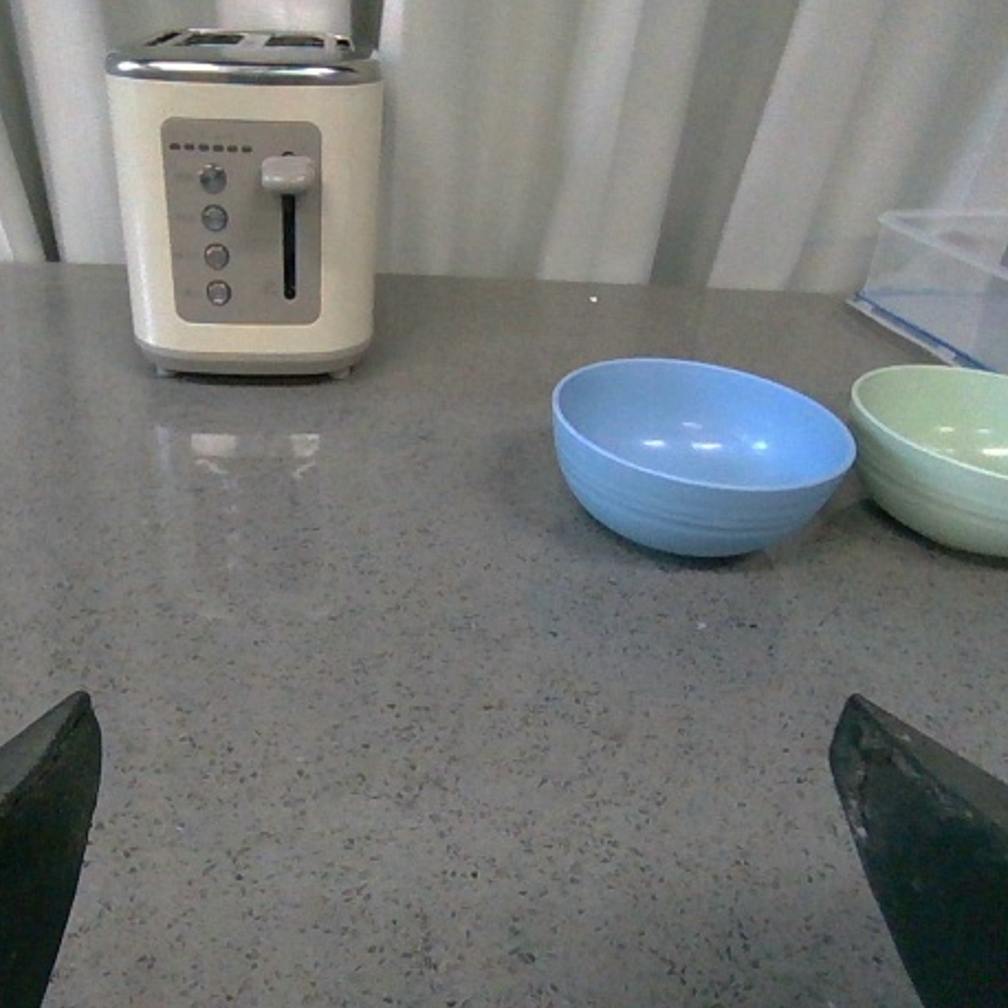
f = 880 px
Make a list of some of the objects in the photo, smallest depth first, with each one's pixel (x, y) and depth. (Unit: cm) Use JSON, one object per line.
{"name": "blue bowl", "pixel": [672, 456], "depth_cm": 45.0}
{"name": "cream toaster", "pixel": [247, 161], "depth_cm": 46.5}

